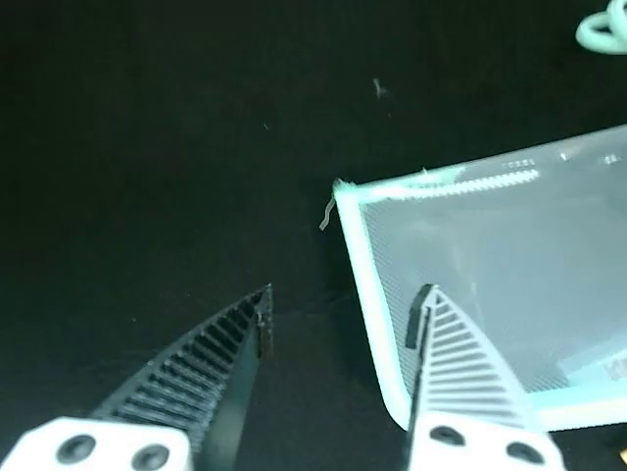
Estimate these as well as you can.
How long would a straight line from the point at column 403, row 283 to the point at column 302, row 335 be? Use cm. 6.4 cm.
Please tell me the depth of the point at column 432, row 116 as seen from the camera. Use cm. 22.1 cm.
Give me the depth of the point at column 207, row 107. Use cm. 24.3 cm.
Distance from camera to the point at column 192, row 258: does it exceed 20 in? No.
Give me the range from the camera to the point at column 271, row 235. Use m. 0.245 m.
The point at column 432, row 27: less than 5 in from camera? No.
